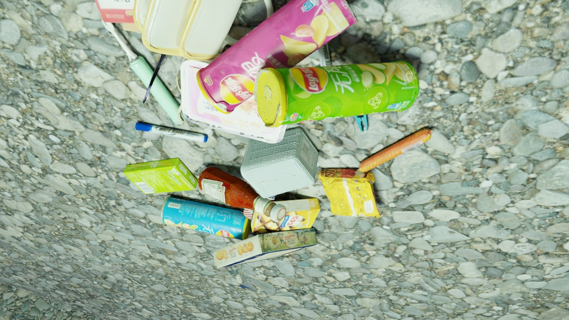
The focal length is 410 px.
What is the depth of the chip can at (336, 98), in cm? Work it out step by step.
Edge pixels: (254, 98), (418, 89)
Physical size across the view ~ 21.4 cm
Apparent size = sqrt((418 - 254)**2 + (98 - 89)**2) = 164 px
Distance from the camera = focal length * physical size / apparent size = 410 * 21.4 / 164 = 53.5 cm
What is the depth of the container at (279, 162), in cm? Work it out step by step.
Edge pixels: (240, 174), (318, 152)
Physical size across the view ~ 14.6 cm
Apparent size = sqrt((318 - 240)**2 + (174 - 152)**2) = 81 px
Distance from the camera = focal length * physical size / apparent size = 410 * 14.6 / 81 = 73.9 cm
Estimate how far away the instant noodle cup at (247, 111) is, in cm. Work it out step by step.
Edge pixels: (180, 65), (281, 140)
Physical size across the view ~ 20.0 cm
Apparent size = sqrt((281 - 180)**2 + (140 - 65)**2) = 126 px
Distance from the camera = focal length * physical size / apparent size = 410 * 20.0 / 126 = 65.1 cm
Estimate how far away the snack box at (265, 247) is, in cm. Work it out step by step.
Edge pixels: (213, 255), (316, 237)
Physical size across the view ~ 25.1 cm
Apparent size = sqrt((316 - 213)**2 + (255 - 237)**2) = 105 px
Distance from the camera = focal length * physical size / apparent size = 410 * 25.1 / 105 = 98.0 cm
